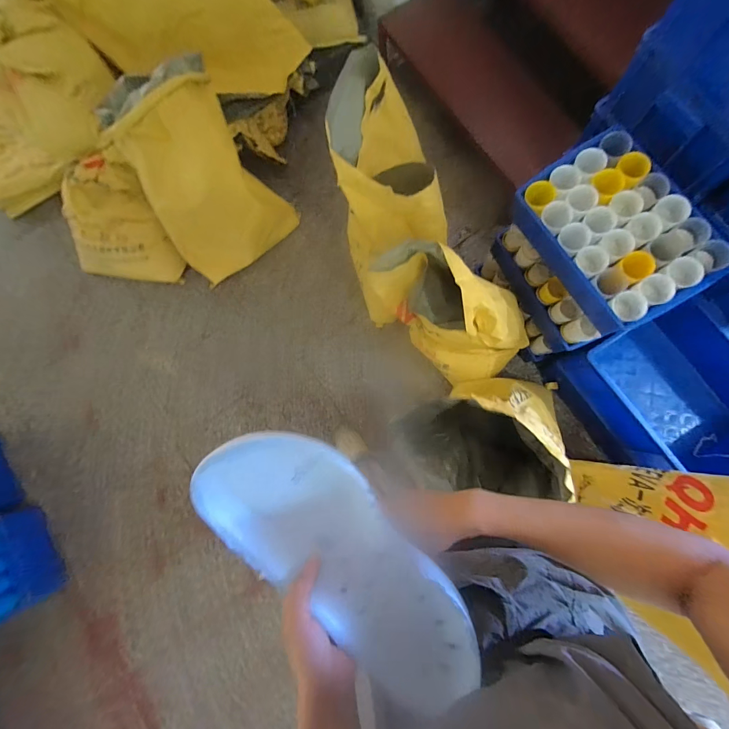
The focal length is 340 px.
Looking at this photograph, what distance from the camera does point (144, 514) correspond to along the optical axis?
4.269ft

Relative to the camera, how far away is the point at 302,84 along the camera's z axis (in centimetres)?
144.0

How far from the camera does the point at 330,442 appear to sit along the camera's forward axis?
4.082ft

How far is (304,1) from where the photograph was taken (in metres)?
1.342

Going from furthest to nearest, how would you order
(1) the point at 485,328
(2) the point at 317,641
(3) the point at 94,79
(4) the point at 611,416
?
(3) the point at 94,79, (4) the point at 611,416, (1) the point at 485,328, (2) the point at 317,641

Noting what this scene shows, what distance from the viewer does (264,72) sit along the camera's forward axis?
1348 mm

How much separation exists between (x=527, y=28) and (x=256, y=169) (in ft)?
4.034

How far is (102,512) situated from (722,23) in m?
2.193

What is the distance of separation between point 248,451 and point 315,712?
0.763 feet

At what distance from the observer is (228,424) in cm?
130.8

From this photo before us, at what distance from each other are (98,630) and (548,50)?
287.5 centimetres

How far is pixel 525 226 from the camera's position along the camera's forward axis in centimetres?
82.9

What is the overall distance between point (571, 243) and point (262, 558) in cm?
84.0

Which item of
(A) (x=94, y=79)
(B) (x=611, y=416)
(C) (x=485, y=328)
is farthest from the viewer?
(A) (x=94, y=79)

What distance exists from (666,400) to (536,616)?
0.986 meters

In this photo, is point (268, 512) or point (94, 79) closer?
point (268, 512)

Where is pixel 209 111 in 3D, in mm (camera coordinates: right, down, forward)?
(-501, -814, 1083)

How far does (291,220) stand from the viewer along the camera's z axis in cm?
140.5

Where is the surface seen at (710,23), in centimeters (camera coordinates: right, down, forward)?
(64.7, -63.8, 62.8)

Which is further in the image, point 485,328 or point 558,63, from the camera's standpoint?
point 558,63

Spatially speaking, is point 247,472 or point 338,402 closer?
point 247,472

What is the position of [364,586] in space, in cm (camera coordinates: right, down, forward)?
(0.0, 22.0, 33.3)

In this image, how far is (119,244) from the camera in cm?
134.1
